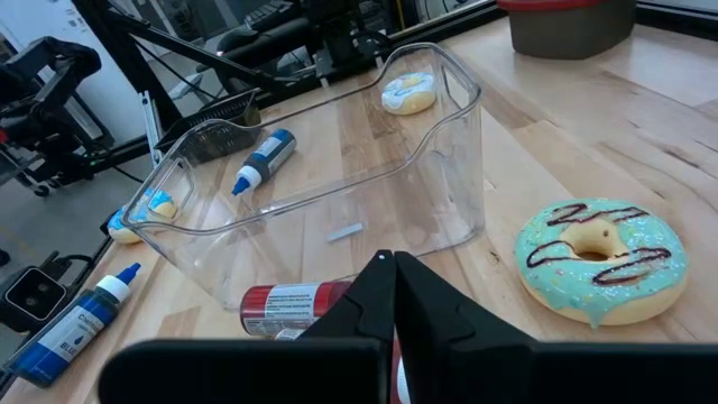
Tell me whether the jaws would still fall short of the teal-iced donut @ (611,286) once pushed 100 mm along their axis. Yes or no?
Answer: No
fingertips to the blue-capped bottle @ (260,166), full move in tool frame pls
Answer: 133 mm left, 58 mm down, 335 mm forward
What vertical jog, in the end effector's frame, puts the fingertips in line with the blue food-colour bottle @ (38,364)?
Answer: 167 mm down
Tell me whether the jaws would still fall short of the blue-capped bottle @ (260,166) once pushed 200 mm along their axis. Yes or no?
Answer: Yes
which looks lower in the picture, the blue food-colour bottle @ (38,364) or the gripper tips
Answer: The blue food-colour bottle @ (38,364)
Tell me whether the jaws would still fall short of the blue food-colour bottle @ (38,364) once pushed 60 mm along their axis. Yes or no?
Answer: Yes
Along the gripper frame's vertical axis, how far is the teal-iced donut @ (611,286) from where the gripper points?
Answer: 47 mm down
